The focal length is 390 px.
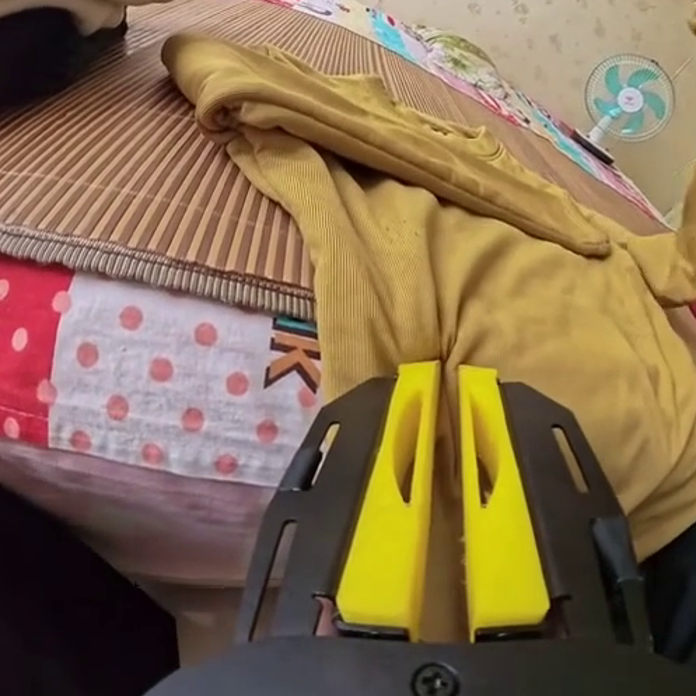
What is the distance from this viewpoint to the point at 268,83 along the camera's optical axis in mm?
229

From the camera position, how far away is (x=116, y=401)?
16.7 centimetres

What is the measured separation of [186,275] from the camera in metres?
0.187

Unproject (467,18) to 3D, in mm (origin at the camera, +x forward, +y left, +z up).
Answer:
(1463, -445, 1585)

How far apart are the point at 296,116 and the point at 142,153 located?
10.4 centimetres

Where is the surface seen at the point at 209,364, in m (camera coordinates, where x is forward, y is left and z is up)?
(0.183, 0.065, -0.007)

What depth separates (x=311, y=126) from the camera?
0.816 ft

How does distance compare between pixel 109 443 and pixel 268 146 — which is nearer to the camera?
pixel 109 443

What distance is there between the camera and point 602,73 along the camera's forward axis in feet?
4.507

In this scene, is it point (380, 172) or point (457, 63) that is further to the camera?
point (457, 63)

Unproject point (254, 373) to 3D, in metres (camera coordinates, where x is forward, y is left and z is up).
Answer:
(0.188, 0.045, -0.011)

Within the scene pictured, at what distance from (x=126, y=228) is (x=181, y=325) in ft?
0.206

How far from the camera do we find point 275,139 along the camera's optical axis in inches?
9.92

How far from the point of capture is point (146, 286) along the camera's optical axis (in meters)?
0.179

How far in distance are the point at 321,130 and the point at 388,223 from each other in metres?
0.083

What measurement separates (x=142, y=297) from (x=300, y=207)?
10.5 cm

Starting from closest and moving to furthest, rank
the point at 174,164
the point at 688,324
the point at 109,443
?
the point at 109,443 < the point at 174,164 < the point at 688,324

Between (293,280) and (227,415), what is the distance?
0.076 metres

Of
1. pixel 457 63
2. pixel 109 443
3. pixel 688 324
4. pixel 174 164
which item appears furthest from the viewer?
pixel 457 63

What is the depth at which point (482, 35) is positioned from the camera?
4.966ft

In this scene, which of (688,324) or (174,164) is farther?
(688,324)

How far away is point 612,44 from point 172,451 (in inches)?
97.37

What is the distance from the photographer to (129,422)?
0.551 ft
